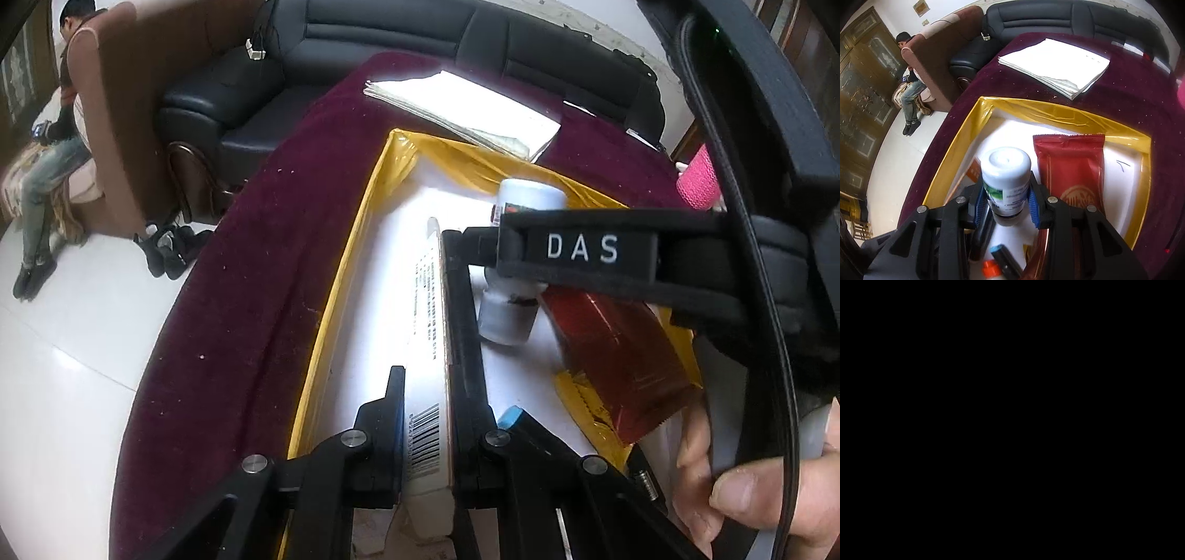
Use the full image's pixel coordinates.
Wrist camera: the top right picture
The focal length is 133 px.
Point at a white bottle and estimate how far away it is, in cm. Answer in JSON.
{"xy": [1006, 172], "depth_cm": 8.1}
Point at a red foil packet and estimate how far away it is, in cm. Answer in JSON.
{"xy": [1070, 170], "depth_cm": 10.8}
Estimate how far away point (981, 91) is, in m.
0.22
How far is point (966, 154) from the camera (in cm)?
16.7
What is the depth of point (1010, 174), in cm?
8.0
